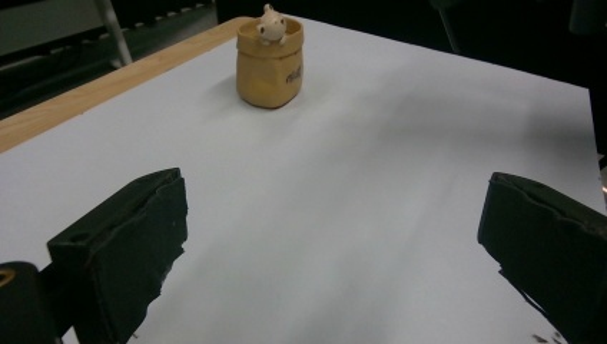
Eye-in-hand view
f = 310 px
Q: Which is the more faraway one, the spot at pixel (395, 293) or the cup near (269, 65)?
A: the cup near (269, 65)
